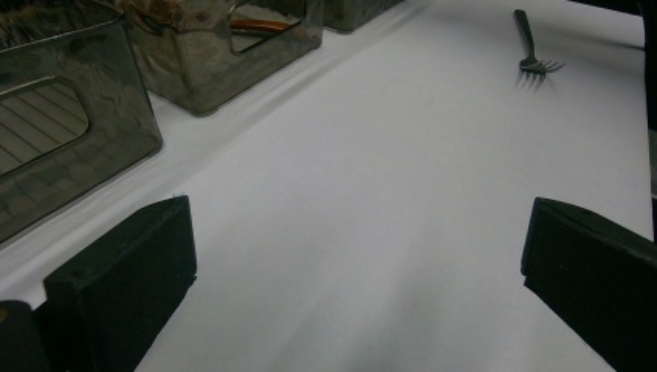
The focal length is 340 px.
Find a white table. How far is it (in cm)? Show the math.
Position in the image: (372, 192)
Opposite edges: (104, 185), (648, 185)
Span in pixels = 648 - 104 = 544 px
Real span ~ 33.3 cm
Depth = focal length * real span / span in pixels = 340 * 33.3 / 544 = 20.8 cm
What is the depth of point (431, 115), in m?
0.254
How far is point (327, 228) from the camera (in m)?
0.178
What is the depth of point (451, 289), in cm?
15.8
